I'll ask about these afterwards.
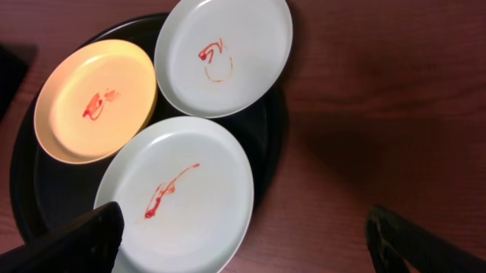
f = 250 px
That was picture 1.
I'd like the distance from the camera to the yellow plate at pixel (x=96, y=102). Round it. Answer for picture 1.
0.35 metres
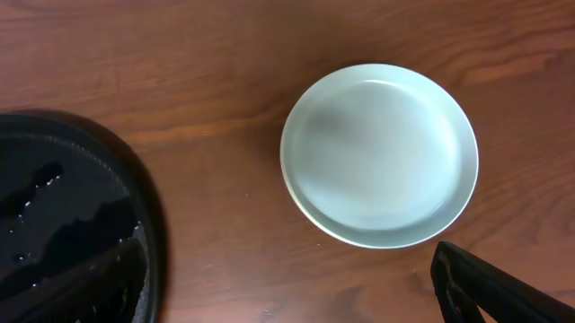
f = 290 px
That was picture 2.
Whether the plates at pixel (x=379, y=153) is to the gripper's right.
Yes
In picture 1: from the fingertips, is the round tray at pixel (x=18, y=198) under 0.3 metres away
No
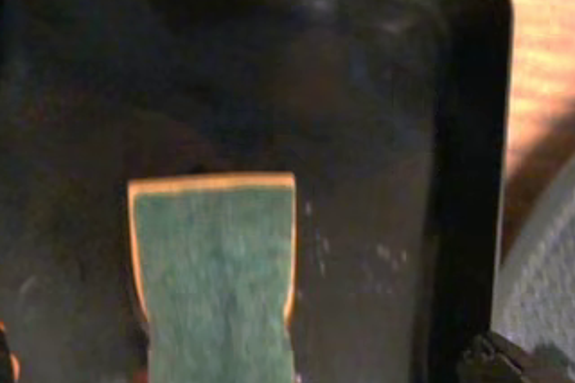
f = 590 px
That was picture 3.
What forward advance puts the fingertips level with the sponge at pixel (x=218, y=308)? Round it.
0.07 metres
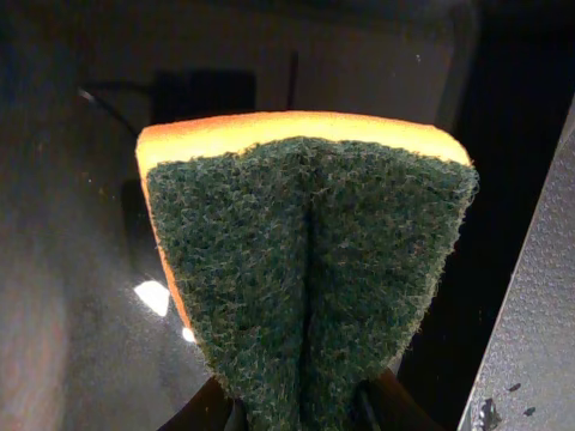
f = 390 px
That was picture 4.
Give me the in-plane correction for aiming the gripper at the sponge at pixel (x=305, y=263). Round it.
0.00 metres right and 0.03 metres up
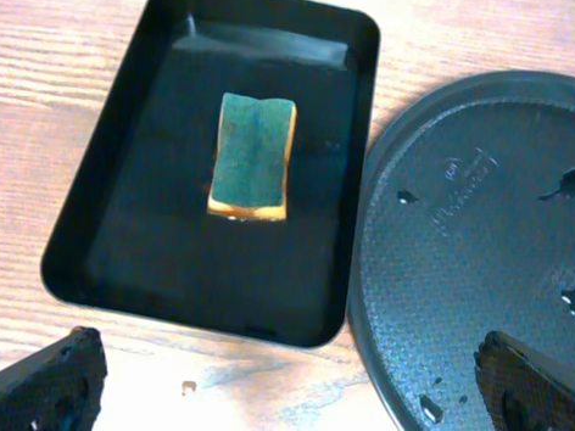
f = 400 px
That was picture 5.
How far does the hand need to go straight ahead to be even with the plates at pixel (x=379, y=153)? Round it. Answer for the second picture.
0.21 metres
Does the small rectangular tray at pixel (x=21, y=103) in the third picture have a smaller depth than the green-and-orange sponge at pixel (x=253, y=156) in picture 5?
Yes
